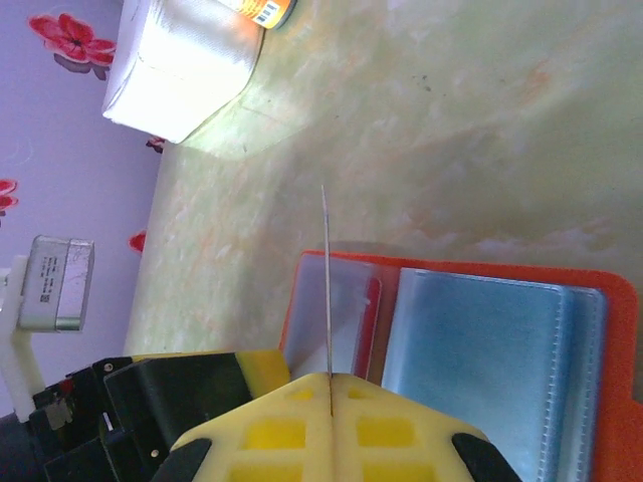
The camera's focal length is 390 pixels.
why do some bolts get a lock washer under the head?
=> It helps keep the bolt from working loose under vibration.
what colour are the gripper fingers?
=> Yellow
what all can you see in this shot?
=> A gripper with a thin needle-like rod, a wallet-like item with clear sleeves, a white box-like object, part of a bottle, some robot hardware and a wall with flowers on it.
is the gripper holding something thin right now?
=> Yes, there's a thin needle-like rod pinched between its fingers.
What is the depth value of the spot at (x=380, y=214)? Tell me briefly.
=> Roughly 18.2 cm from the viewpoint.
